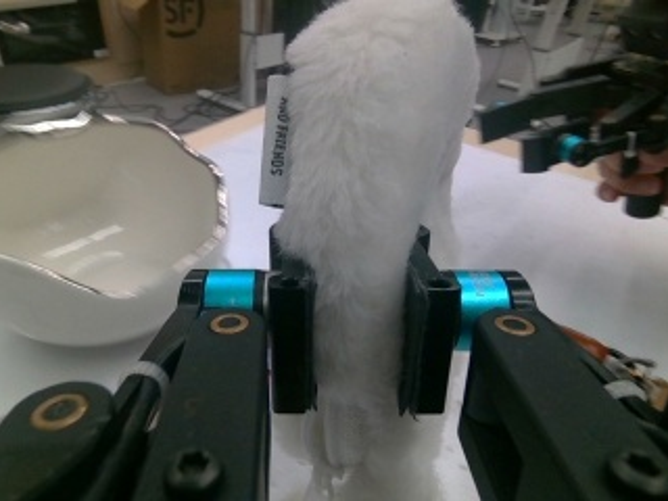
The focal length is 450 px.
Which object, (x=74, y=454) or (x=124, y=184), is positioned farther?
(x=124, y=184)

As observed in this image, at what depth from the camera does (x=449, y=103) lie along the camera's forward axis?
98mm

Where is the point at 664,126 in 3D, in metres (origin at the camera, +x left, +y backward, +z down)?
(-0.185, -0.264, -0.070)

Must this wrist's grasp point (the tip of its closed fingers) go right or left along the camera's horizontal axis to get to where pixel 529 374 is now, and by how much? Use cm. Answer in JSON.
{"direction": "right", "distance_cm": 2.4}

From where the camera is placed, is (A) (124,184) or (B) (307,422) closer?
(B) (307,422)

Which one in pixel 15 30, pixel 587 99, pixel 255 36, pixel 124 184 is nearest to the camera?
pixel 124 184

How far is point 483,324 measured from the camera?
2.91 inches

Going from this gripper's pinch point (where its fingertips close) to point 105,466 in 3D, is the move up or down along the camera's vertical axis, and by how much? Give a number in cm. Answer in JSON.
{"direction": "down", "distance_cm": 1.8}

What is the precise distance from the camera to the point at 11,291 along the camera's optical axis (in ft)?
0.596

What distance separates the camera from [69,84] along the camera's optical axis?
95.7 centimetres

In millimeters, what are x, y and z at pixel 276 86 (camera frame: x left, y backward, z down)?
(16, -121, -44)

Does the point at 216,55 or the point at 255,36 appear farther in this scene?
the point at 216,55

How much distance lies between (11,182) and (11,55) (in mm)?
1889

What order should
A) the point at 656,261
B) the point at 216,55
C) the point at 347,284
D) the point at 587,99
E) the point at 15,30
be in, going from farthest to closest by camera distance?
the point at 216,55, the point at 15,30, the point at 656,261, the point at 587,99, the point at 347,284

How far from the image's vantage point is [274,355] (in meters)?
0.082

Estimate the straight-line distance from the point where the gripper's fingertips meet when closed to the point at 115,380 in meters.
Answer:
0.169

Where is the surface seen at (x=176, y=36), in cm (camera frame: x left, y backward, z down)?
(79.7, -223.1, -108.0)

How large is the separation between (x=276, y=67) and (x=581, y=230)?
212.6 centimetres

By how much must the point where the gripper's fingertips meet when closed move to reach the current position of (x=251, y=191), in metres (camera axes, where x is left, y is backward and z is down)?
(0.080, -0.309, -0.063)

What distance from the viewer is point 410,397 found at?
0.091 m

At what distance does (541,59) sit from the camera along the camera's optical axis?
242.9 centimetres

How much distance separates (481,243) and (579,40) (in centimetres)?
270.5

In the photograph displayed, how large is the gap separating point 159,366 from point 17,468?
0.081ft

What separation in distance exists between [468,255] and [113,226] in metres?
0.268

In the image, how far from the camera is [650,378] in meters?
0.272

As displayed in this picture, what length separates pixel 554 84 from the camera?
0.333 meters

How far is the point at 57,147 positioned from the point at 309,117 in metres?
0.208
